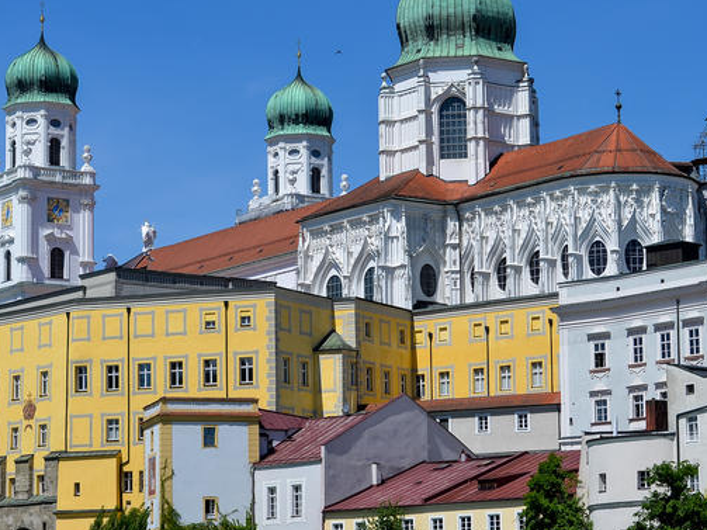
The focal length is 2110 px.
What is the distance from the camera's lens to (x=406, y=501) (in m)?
78.3

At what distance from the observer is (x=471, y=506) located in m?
75.6

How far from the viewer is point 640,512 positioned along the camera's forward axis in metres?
69.4

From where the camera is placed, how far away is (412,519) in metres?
77.2

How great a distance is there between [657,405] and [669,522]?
9.82 m

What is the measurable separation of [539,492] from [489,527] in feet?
11.3

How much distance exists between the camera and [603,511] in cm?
7195

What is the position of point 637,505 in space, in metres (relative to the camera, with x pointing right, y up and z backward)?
(9.54, -8.08, -71.08)

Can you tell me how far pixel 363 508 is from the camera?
3095 inches

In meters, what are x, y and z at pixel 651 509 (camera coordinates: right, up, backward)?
(9.66, -7.93, -68.58)

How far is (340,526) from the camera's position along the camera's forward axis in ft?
261

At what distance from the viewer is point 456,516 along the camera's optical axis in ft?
249

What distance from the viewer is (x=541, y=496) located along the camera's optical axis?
7188 centimetres

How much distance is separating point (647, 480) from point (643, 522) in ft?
5.88

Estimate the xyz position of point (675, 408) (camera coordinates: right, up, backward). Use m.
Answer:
(11.39, -5.07, -74.84)

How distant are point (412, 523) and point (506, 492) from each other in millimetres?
3961
